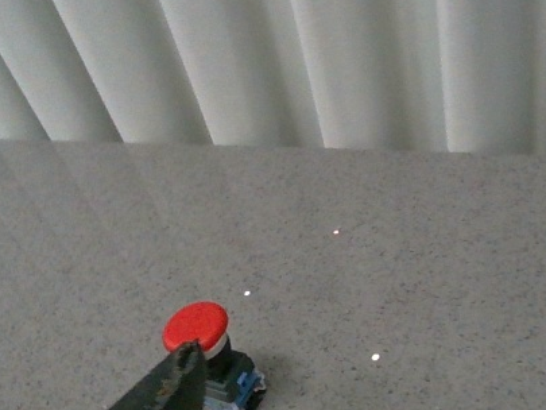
> Checking: how far is the spot at column 151, row 262 from my camera right now?
Along the camera's viewing axis, the spot at column 151, row 262 is 52.4 cm out.
> So how far is the spot at column 301, row 108 from the spot at column 268, row 314?
Measured point to point, the spot at column 301, row 108 and the spot at column 268, row 314 are 29.8 cm apart.
> Please estimate how far the spot at column 82, row 354 lies from the spot at column 239, row 140.
In the real scene, the spot at column 82, row 354 and the spot at column 239, row 140 are separated by 32.9 cm, point to point.
> What distance separates the spot at column 268, row 314 from the camera?
The camera sees the spot at column 268, row 314 at a depth of 41.9 cm.
> Find out if the spot at column 82, row 354 is farther than 20 cm from the camera
Yes.
> Measure the straight-line distance from the spot at column 151, row 262 to the spot at column 349, row 320.
The real-world distance between the spot at column 151, row 262 and the spot at column 349, row 320 is approximately 22.0 cm.
> the depth at the spot at column 134, row 265?
From where the picture was taken, the spot at column 134, row 265 is about 53.1 cm away.
> How much deeper does the spot at column 301, row 108 sit in the image than the spot at column 349, row 320?
The distance from the camera to the spot at column 301, row 108 exceeds that to the spot at column 349, row 320 by 24.9 cm.
